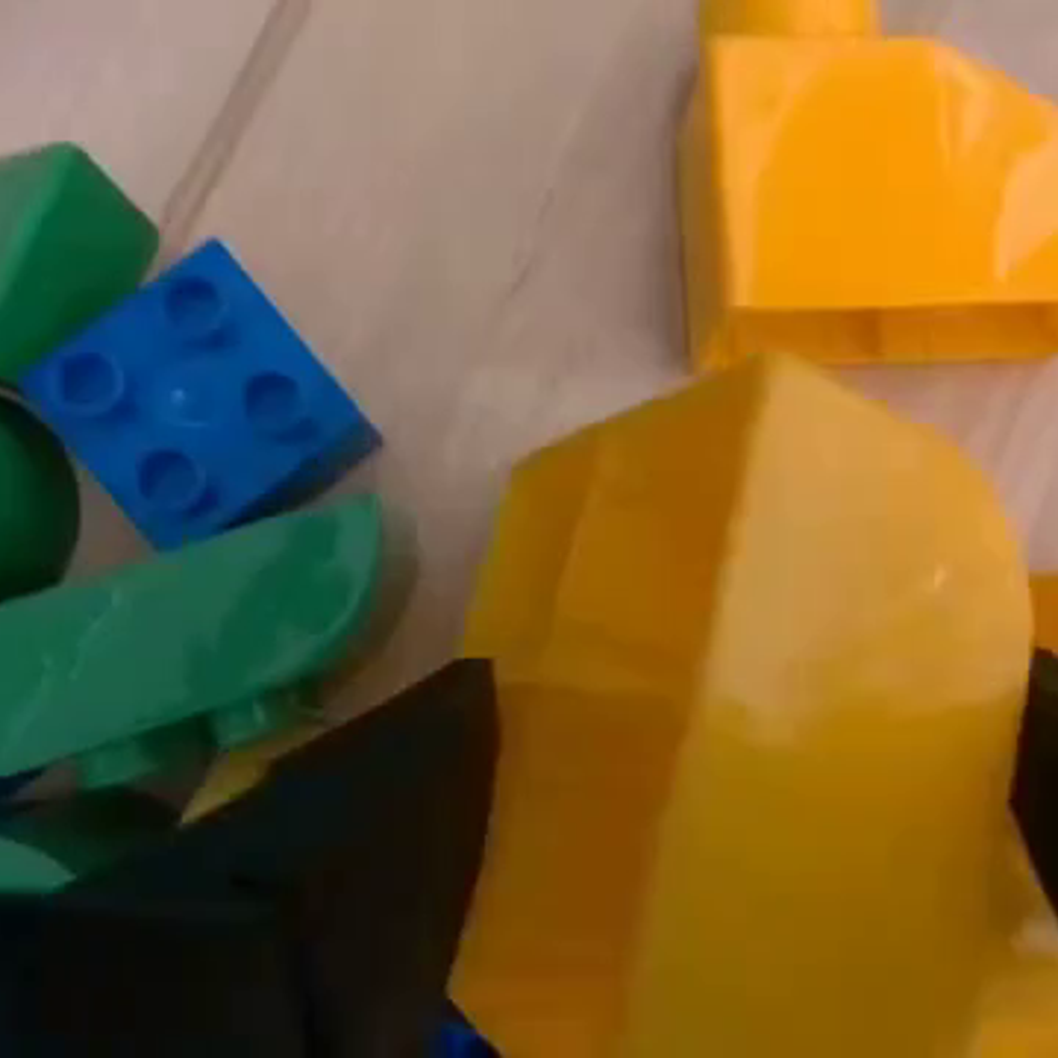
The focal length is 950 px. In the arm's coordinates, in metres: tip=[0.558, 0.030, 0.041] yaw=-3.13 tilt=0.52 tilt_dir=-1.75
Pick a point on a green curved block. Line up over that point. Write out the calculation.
Green curved block: pixel (98, 662)
Where the gripper would land: (742, 694)
Offset right in the image ≈ -0.072 m
Offset up in the image ≈ 0.004 m
Image right, in the arm's axes = (cos(yaw), sin(yaw)) = (cos(-3.13), sin(-3.13)) = (-1.000, -0.012)
Image up, in the arm's axes = (-sin(yaw), cos(yaw)) = (0.012, -1.000)
Move = offset right · image right + offset up · image up = -0.072 · (-1.000, -0.012) + 0.004 · (0.012, -1.000) = (0.072, -0.003) m
Target = tip + move = (0.558, 0.030) + (0.072, -0.003) = (0.630, 0.027) m
Length of the move = √(0.072² + (-0.003)²) = 0.072 m
Lined up before the move (within 0.02 m)? 0.072 ≥ 0.02, so no
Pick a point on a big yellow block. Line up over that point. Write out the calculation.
Big yellow block: pixel (742, 677)
Where the gripper would land: (742, 694)
Offset right in the image ≈ -0.006 m
Offset up in the image ≈ 0.002 m
Image right, in the arm's axes = (cos(yaw), sin(yaw)) = (cos(-3.13), sin(-3.13)) = (-1.000, -0.012)
Image up, in the arm's axes = (-sin(yaw), cos(yaw)) = (0.012, -1.000)
Move = offset right · image right + offset up · image up = -0.006 · (-1.000, -0.012) + 0.002 · (0.012, -1.000) = (0.006, -0.002) m
Target = tip + move = (0.558, 0.030) + (0.006, -0.002) = (0.564, 0.028) m
Length of the move = √(0.006² + (-0.002)²) = 0.006 m
Lined up before the move (within 0.02 m)? 0.006 < 0.02, so yes
